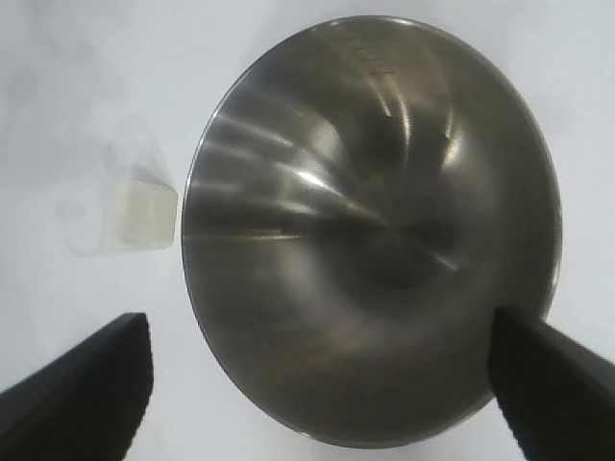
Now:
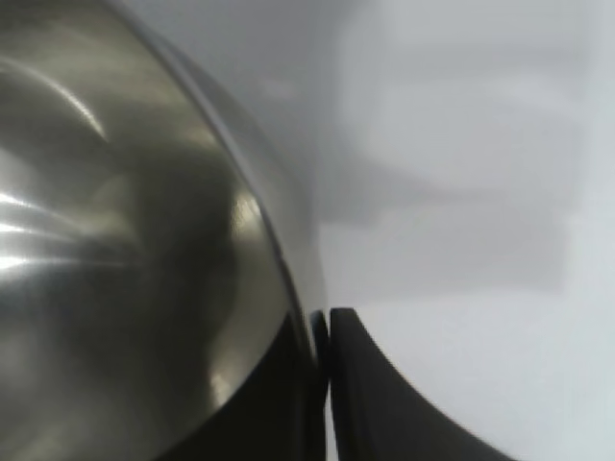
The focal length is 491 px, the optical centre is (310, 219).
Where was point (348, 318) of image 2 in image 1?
on the gripper
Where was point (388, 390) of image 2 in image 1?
on the gripper
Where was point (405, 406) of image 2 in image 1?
on the gripper
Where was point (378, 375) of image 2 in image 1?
on the gripper
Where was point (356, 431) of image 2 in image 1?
on the gripper
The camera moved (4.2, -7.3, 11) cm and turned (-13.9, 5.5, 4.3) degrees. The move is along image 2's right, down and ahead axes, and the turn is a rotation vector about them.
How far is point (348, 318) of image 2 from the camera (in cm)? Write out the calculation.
Same point in image 1: it moves with the camera, so can't triangulate
Depth by eye ≈ 11.3 cm
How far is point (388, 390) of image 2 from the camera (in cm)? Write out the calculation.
Same point in image 1: it moves with the camera, so can't triangulate
Depth by eye ≈ 8.2 cm
